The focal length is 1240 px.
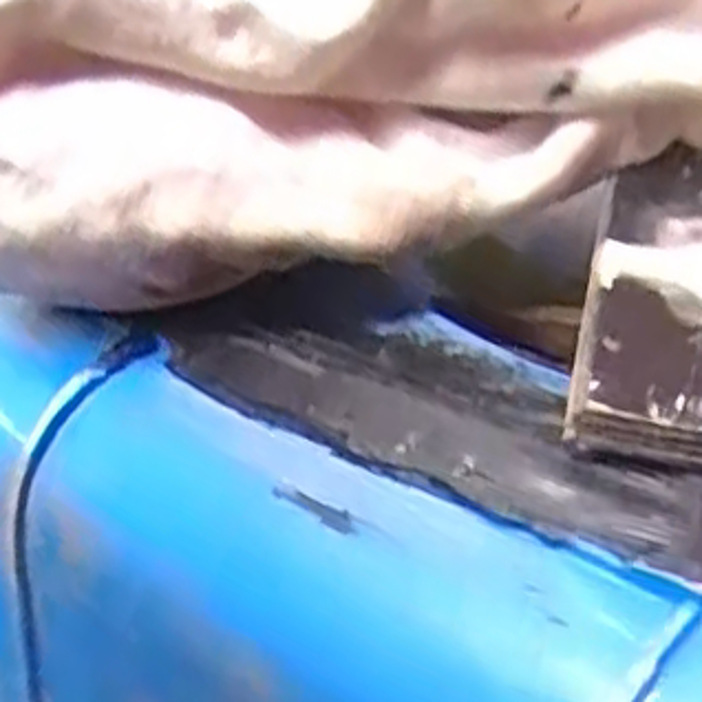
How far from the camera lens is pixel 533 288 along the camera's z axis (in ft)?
0.836

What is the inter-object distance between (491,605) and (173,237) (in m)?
0.091

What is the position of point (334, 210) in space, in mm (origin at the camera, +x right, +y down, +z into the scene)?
(-3, -26, 232)

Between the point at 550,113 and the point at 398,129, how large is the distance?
3.1cm

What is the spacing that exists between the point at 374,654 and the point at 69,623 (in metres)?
0.079

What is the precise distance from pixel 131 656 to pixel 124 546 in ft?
0.072

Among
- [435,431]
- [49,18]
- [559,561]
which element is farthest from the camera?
[49,18]

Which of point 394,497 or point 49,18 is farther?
point 49,18

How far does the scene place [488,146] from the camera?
248mm

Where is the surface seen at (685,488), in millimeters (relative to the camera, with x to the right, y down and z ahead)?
(50, 20, 183)

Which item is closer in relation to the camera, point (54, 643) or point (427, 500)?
point (427, 500)

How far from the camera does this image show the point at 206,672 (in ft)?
0.673

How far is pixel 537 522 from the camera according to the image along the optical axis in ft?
0.609

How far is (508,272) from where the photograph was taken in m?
0.261

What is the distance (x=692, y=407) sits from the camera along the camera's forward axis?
0.612ft

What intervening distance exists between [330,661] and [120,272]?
86mm

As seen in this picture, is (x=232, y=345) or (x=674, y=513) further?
(x=232, y=345)

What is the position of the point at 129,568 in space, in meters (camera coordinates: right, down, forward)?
(-0.038, 0.037, 0.215)

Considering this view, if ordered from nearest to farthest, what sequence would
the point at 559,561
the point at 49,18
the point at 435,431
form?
the point at 559,561 → the point at 435,431 → the point at 49,18

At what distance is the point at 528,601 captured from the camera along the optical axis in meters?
0.176

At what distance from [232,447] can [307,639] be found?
0.039 m

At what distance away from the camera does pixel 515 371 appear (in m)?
0.222

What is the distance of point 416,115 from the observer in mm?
246
